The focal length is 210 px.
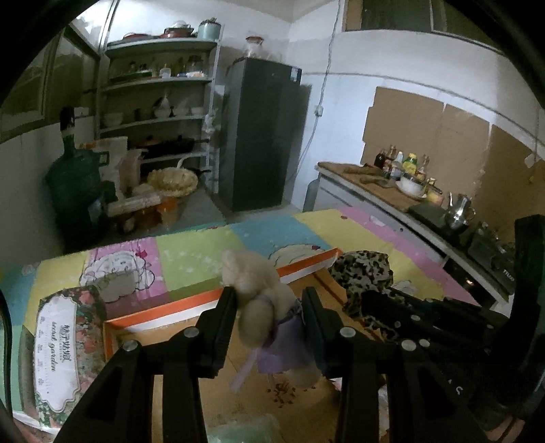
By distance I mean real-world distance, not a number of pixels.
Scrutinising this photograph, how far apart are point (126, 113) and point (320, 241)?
1.99 meters

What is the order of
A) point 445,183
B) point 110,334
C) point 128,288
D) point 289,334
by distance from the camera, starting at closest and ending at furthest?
point 289,334
point 110,334
point 128,288
point 445,183

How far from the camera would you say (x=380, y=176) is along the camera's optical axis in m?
1.13

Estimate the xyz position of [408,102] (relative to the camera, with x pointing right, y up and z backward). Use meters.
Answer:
(0.926, 0.910, -0.946)

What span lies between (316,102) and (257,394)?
213.5 cm

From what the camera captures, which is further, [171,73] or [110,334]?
[171,73]

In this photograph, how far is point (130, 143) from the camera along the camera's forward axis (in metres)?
1.42

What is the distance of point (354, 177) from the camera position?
977 millimetres

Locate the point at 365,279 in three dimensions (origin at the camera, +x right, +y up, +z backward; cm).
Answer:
(7.4, -3.2, -14.9)

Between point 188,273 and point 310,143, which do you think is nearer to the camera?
point 188,273

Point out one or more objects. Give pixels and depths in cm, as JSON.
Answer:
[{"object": "patchwork-covered table", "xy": [191, 252], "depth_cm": 29.1}, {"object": "cream plush doll", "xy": [252, 290], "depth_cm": 11.4}]

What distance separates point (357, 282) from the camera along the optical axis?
14.9 centimetres

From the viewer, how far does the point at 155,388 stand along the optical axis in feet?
0.42

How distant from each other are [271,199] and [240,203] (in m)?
0.38

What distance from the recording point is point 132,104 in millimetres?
1267

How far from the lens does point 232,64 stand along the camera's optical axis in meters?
1.40

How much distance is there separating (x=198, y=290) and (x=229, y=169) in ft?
5.81

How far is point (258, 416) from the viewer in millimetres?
125
